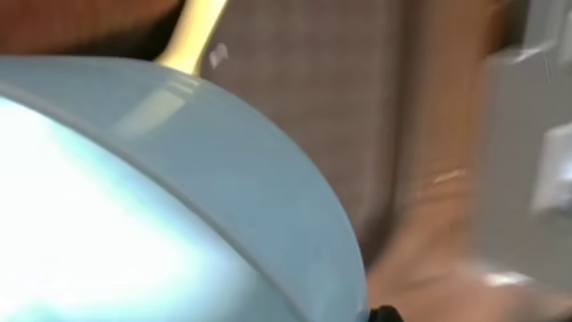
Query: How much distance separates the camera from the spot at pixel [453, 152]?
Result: It's roughly 299 millimetres from the lens.
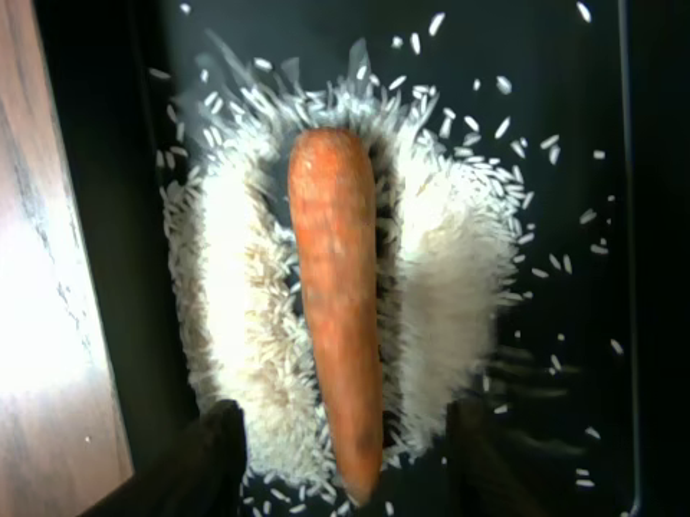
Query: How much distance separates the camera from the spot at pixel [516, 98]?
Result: It's roughly 165 millimetres from the lens.
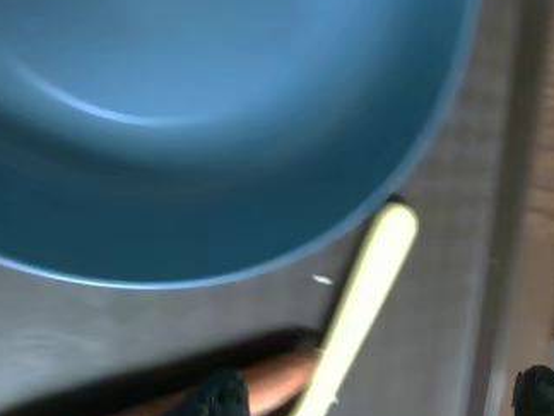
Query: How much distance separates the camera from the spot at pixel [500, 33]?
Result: It's roughly 273 millimetres from the lens.
